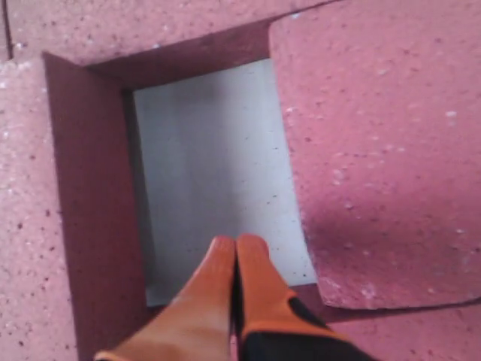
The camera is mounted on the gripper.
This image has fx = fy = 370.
1. How much should the hand move in the plane at right angles to the fingers to point right at the brick at pixel column 379, row 82?
5.2 cm to the right, 5.2 cm up
2. How far ahead of the fingertips, along the gripper's axis, is the brick at pixel column 379, row 82?
roughly 3.6 cm
